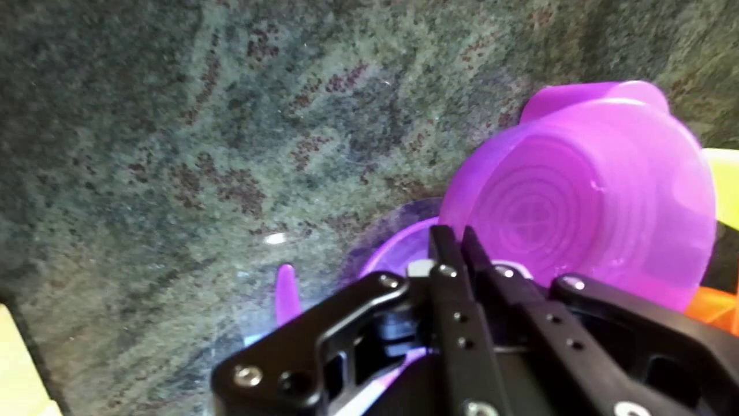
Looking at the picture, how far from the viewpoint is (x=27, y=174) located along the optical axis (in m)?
0.272

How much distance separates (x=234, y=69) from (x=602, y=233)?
0.799ft

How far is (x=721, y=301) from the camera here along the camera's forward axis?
12.50 inches

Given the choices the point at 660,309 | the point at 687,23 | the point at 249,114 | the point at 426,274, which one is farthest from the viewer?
the point at 687,23

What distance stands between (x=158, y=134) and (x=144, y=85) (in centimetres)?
3.2

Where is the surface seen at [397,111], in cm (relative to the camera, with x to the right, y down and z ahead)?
(1.9, -7.5, 32.5)

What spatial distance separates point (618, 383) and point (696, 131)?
45.1 centimetres

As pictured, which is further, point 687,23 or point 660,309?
point 687,23

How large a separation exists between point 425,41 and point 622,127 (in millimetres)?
176

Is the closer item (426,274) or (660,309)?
(660,309)

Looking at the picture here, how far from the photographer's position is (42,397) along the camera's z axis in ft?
1.018

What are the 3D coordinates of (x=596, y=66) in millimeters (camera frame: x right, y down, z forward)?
(189, -122, 359)

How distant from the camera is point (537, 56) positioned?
13.45 inches

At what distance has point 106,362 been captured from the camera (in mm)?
329

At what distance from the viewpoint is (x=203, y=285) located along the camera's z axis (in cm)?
33.0

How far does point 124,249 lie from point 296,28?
0.198 meters

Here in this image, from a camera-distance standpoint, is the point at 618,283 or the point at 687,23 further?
the point at 687,23

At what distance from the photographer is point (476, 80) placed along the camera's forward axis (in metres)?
0.334

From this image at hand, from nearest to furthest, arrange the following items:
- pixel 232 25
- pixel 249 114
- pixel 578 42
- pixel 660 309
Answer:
pixel 660 309, pixel 232 25, pixel 249 114, pixel 578 42

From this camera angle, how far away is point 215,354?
1.160ft

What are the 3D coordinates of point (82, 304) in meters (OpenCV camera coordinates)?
(-0.212, 0.069, 0.309)

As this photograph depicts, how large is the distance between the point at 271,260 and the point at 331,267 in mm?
50

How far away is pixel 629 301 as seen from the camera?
0.365 ft
